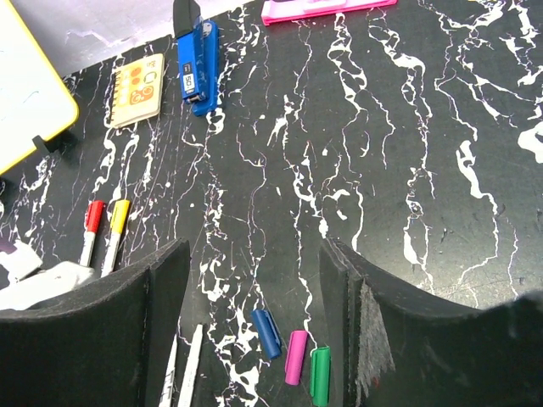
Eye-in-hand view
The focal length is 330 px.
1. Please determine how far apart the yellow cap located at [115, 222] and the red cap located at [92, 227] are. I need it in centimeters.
4
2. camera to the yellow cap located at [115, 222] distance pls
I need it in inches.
15
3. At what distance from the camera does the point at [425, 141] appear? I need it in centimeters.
29
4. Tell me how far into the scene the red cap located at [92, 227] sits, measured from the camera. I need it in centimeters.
41
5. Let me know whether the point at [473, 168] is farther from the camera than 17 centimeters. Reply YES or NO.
YES
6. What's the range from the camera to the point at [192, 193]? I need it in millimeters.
376
